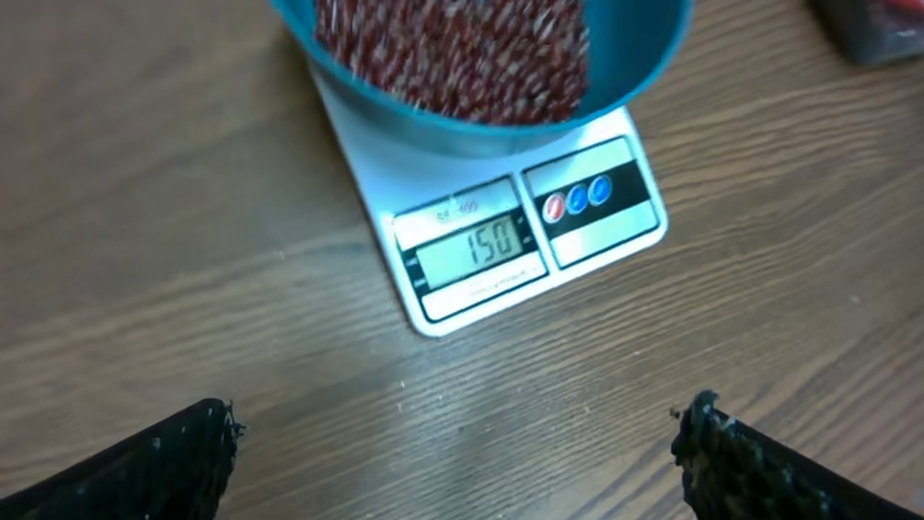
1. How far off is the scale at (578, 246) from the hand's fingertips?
6.6 inches
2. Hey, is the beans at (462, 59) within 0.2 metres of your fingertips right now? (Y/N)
Y
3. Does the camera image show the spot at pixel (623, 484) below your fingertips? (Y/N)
Y
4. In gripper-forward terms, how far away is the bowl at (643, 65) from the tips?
5.1 inches
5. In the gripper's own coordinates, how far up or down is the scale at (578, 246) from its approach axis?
1.1 inches down
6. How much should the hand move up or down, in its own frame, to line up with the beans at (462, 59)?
2.4 inches up
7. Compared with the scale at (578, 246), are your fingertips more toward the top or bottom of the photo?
bottom
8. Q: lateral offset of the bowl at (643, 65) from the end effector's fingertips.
2.8 inches right
